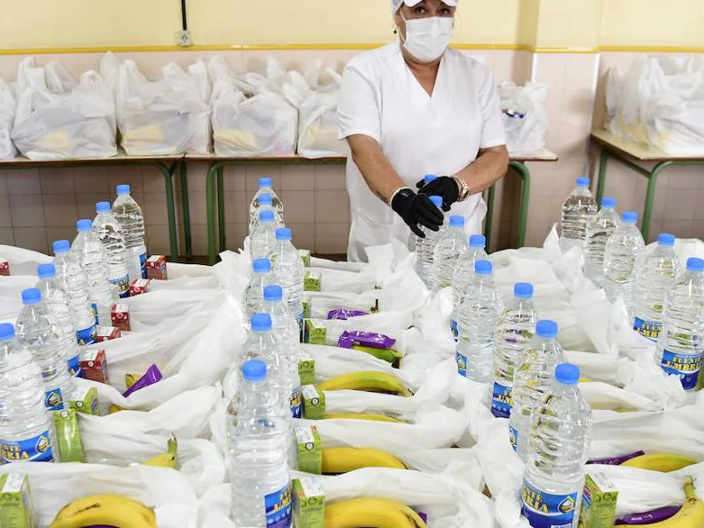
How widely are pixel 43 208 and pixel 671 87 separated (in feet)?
12.8

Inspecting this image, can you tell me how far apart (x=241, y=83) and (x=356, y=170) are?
1.55 metres

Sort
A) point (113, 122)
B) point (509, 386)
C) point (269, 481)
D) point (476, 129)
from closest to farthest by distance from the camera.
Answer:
point (269, 481), point (509, 386), point (476, 129), point (113, 122)

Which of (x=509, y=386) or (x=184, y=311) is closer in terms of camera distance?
(x=509, y=386)

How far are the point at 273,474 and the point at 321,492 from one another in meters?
0.09

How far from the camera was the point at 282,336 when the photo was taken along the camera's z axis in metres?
1.74

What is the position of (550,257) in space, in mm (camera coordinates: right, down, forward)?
(648, -23, 2394)

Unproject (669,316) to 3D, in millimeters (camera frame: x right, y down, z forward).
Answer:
(796, 132, 1860)

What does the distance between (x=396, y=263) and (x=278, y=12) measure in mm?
2612

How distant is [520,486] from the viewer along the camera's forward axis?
1335mm

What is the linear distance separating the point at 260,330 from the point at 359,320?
1.92 ft

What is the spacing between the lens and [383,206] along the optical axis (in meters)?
2.83

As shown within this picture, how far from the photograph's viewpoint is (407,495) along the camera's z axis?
1366mm

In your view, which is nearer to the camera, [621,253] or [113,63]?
[621,253]

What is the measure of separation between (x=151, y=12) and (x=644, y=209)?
3.33 m

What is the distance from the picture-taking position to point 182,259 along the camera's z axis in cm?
463

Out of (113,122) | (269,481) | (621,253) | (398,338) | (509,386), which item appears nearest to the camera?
(269,481)

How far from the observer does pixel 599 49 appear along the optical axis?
4.52m

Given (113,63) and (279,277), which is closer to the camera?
(279,277)

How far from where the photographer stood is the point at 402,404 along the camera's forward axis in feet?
5.32

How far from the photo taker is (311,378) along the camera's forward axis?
1698mm

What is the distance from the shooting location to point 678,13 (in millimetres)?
4558

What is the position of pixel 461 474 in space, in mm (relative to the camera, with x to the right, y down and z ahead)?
(207, 404, 1390)
